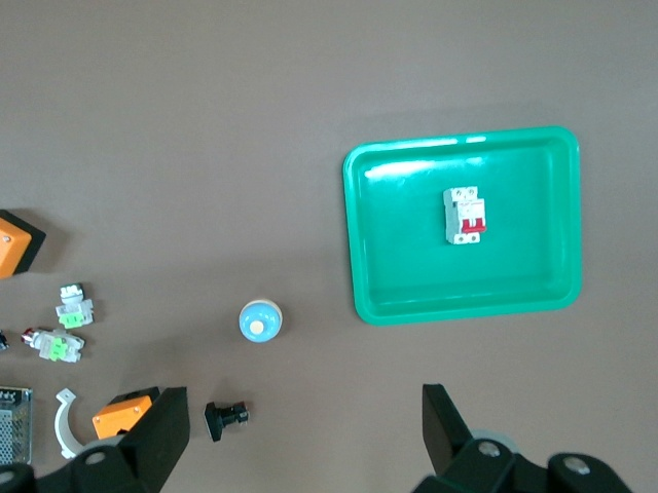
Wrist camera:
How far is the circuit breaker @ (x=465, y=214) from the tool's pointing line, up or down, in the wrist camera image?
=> up 6.2 cm
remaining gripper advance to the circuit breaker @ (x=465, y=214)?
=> 37.0 cm
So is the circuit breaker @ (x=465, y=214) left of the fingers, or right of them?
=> right
